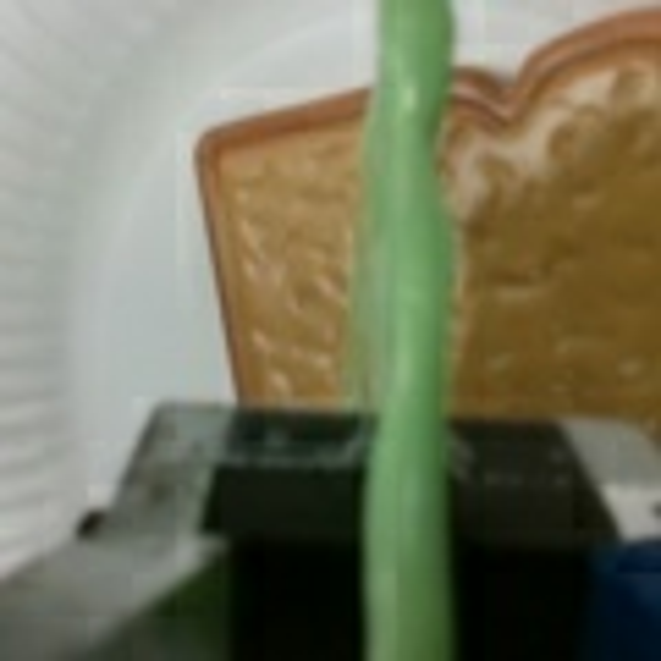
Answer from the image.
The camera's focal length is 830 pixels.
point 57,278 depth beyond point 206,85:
0.024m
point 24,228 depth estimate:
0.172m
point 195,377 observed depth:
0.171m
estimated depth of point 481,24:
0.129m
